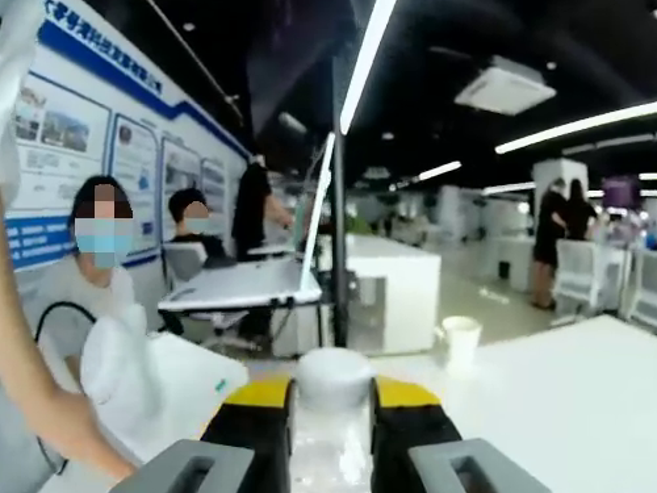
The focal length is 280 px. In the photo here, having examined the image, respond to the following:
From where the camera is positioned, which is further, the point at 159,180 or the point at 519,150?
the point at 519,150

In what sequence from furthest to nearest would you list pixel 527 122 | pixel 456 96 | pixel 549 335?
1. pixel 527 122
2. pixel 456 96
3. pixel 549 335

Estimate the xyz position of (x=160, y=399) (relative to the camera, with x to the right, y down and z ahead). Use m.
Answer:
(-0.065, 0.059, 0.082)

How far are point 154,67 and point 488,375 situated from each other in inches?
123.58

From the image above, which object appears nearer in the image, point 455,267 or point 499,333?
point 499,333

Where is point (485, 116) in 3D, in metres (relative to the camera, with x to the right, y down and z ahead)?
(2.270, -1.913, 3.258)

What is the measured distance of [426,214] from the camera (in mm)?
4588

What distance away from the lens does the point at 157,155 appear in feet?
7.297

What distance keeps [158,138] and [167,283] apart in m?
1.558

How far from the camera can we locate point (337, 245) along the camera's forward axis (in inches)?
22.74

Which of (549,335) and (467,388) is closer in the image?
(467,388)

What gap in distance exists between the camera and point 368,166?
4.638m

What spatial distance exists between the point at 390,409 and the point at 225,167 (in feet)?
14.952

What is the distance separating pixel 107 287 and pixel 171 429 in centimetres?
78.5

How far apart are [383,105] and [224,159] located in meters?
2.546

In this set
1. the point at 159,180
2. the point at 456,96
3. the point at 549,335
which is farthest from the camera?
the point at 456,96

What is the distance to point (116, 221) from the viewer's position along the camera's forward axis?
22.17 inches

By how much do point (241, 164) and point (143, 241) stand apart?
319.7 cm

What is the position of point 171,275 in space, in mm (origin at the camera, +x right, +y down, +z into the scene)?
(-1057, 187, 1655)

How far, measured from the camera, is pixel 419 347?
1881 millimetres

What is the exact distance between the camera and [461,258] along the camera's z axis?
14.667ft

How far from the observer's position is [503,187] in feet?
13.713

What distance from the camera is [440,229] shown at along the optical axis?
4550 mm
